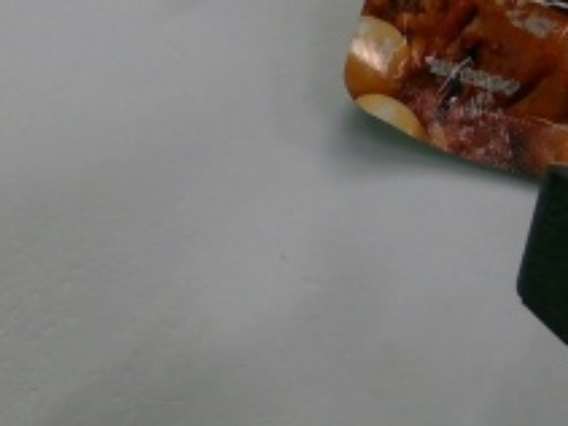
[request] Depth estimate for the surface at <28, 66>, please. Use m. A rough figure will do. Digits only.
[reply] 0.19
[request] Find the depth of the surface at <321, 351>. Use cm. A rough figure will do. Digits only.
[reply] 15
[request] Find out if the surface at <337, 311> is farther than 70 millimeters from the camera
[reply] yes
